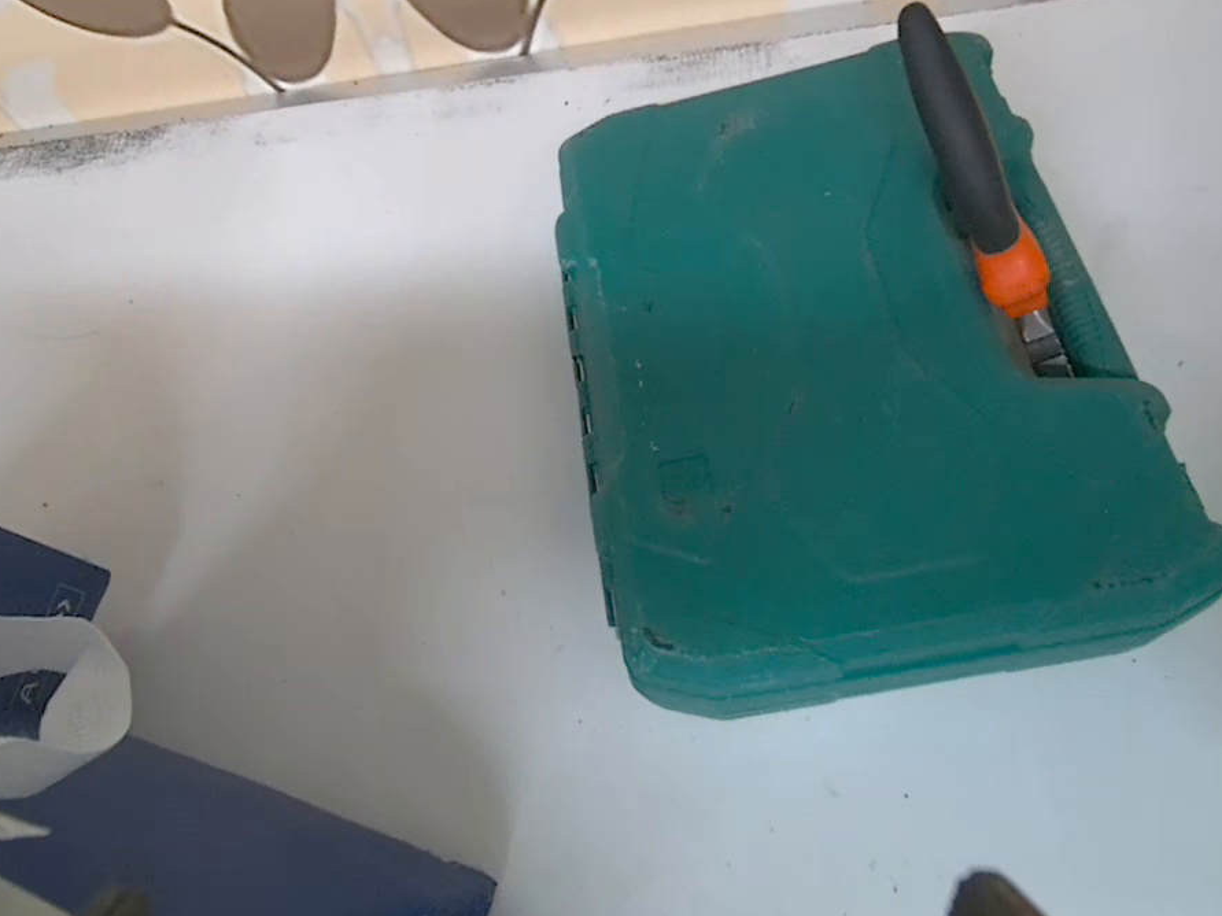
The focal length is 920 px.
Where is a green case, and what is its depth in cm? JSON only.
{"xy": [877, 513], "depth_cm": 29.8}
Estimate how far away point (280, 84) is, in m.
0.563
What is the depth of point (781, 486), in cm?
31.0
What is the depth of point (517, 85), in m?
0.513
